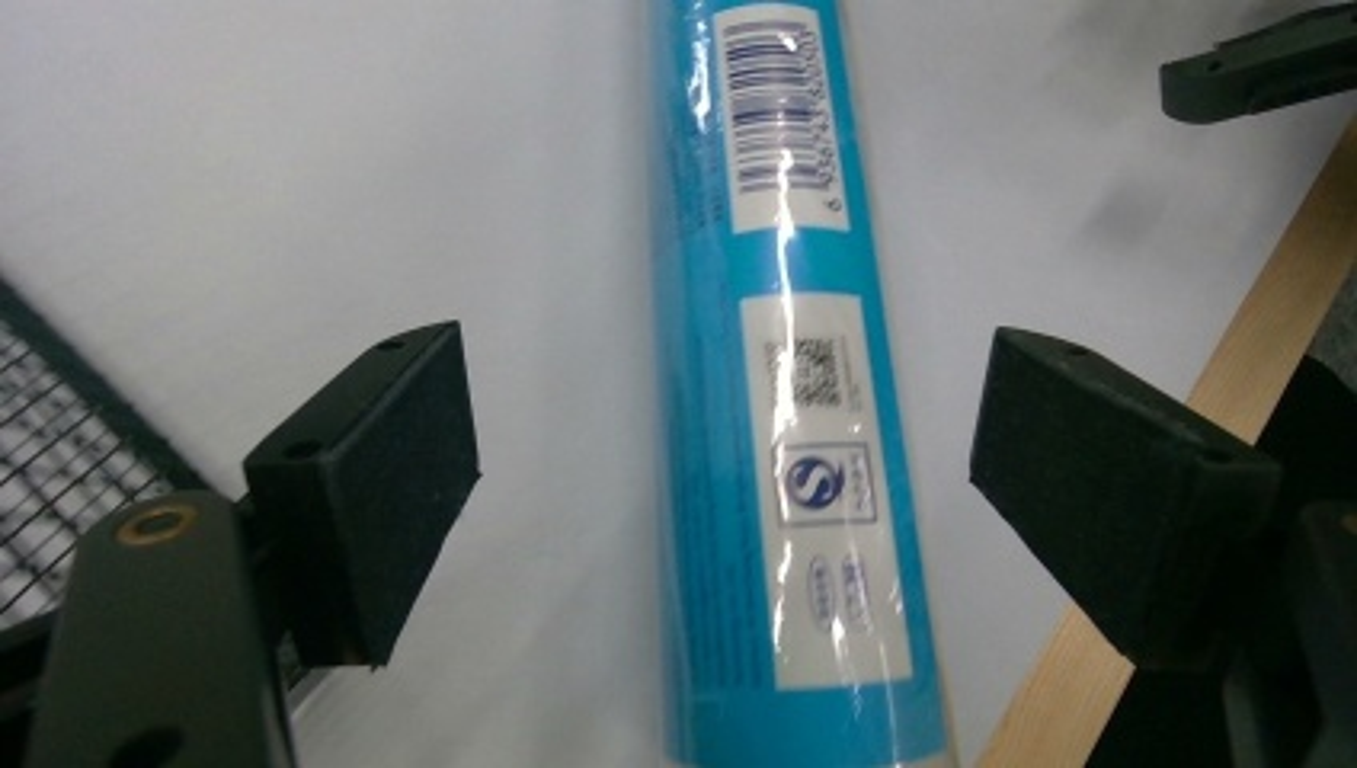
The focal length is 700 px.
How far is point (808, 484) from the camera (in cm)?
13.1
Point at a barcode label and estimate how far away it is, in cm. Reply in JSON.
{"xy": [785, 168], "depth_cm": 15.2}
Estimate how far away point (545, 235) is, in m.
0.212
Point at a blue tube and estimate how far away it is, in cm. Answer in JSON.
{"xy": [798, 635], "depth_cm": 12.4}
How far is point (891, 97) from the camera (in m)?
0.236
